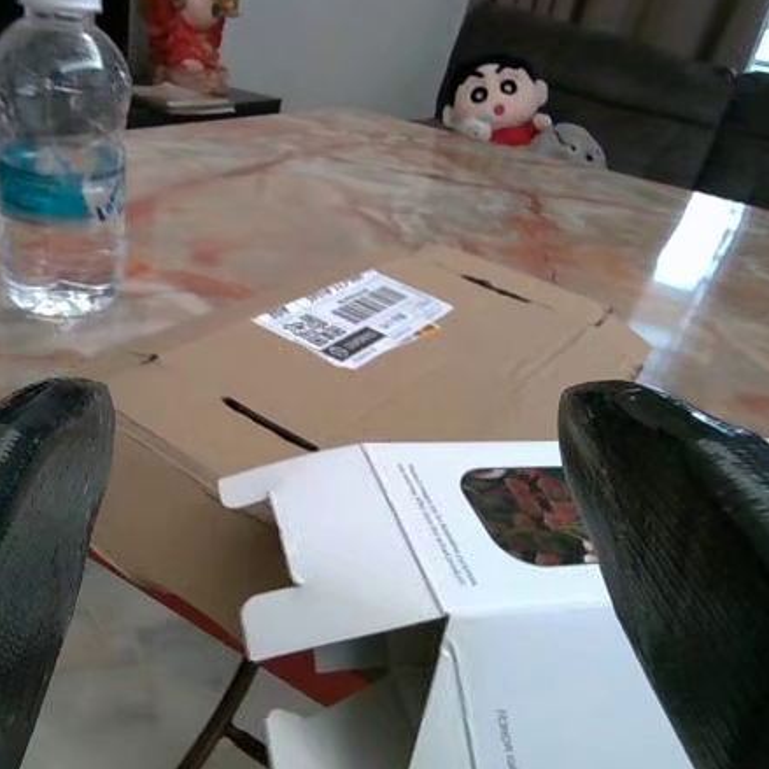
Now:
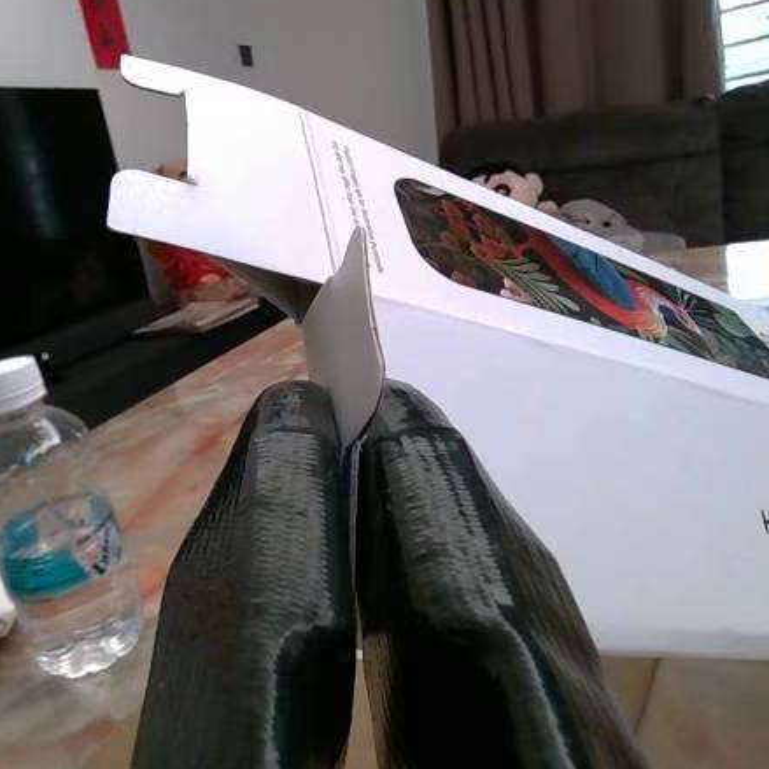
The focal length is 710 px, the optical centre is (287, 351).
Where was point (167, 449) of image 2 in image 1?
[147, 174]
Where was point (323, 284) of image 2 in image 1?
moved
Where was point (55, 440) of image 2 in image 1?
[97, 64]
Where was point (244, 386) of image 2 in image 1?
[234, 152]
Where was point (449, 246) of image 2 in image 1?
moved
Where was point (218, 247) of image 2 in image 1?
moved
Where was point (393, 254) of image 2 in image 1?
moved
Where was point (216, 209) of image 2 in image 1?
moved
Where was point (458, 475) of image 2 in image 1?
on the gripper
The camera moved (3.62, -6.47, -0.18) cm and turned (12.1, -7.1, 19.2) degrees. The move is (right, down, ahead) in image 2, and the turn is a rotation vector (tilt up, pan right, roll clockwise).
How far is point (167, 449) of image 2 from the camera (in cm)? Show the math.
In image 1: (147, 174)
Lens distortion: small
Without the rotation = (147, 174) rotated by (-12.1, 7.1, -19.2) degrees = (214, 366)
Disparity in y = 366 - 449 = -83 px
Pixels from centre = 366 - 351 = 15 px
Depth = (focal length * move down - pixels from centre * move ahead) / disparity = (710 * (-6.47) - 15 * (-0.18)) / (-83) = (-4593.7 - (-2.7)) / (-83) = -4591 / (-83) = 55.3 cm
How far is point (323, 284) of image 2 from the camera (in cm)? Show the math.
In image 1: it moved, so can't triangulate
Depth by eye: about 11.9 cm
